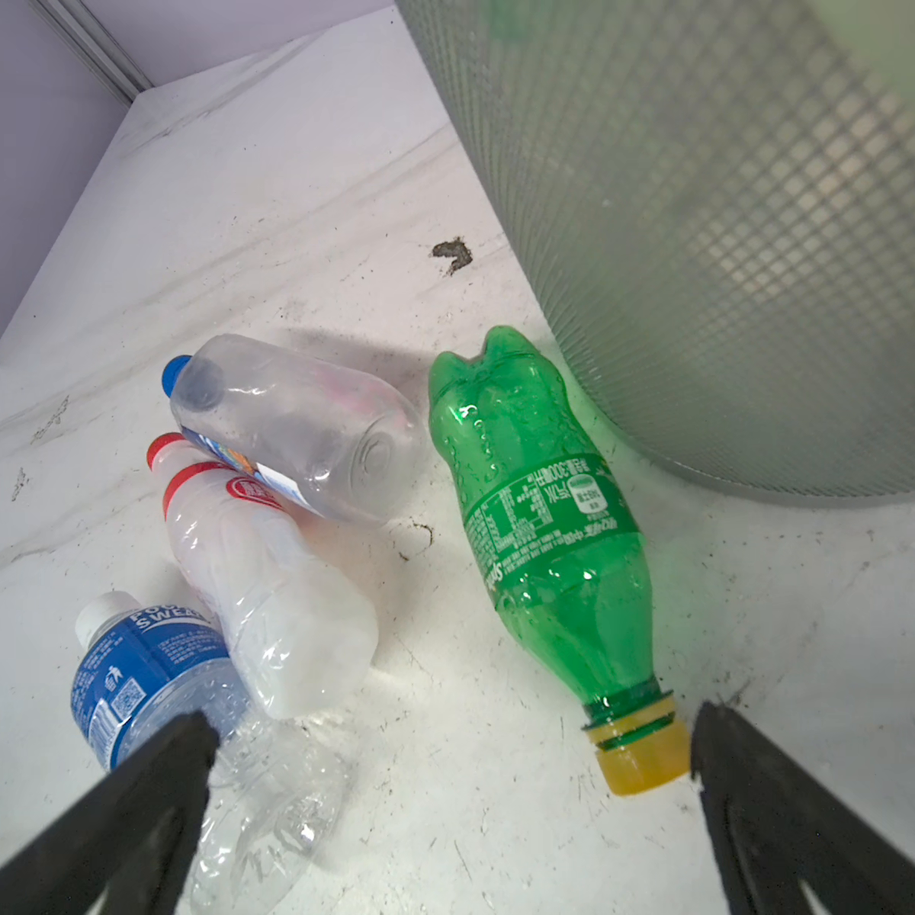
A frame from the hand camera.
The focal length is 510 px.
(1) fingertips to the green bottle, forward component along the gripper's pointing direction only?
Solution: ~77 mm
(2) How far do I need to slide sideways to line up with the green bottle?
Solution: right by 33 mm
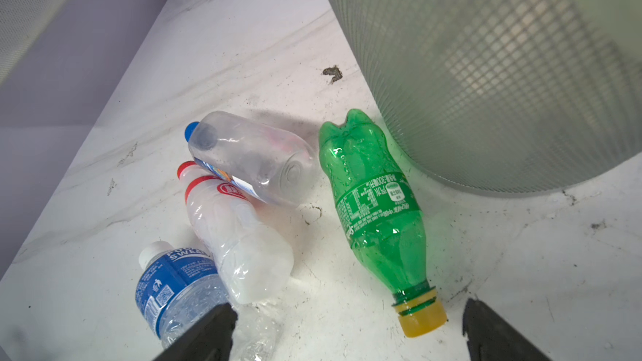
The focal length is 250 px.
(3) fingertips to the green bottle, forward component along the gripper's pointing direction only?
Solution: ~78 mm
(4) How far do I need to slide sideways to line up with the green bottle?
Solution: right by 19 mm
